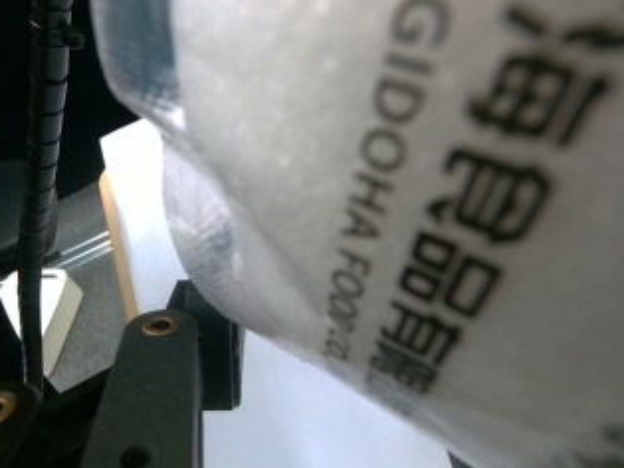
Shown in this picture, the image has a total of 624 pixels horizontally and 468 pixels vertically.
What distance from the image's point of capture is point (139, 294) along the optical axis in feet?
0.807

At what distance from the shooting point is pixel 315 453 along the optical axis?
18.0 centimetres

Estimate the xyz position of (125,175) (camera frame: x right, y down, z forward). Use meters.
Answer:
(-0.142, -0.045, 0.315)

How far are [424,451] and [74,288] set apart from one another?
1116mm

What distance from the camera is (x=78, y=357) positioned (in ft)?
3.264

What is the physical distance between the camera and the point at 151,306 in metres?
0.239

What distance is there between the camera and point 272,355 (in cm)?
21.0

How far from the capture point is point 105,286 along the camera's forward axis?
1111mm

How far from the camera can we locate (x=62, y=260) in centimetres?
118.3

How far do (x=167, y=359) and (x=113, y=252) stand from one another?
23.0 centimetres

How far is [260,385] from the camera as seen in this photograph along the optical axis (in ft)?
0.660

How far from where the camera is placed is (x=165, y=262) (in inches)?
10.10

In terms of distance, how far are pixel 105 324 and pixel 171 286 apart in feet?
3.059

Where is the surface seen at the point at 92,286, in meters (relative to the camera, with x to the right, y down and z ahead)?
(-0.602, 0.144, 1.118)

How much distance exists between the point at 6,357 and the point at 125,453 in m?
0.278

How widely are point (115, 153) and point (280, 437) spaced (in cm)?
25.8

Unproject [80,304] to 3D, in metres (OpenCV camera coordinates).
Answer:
(-0.620, 0.188, 1.088)
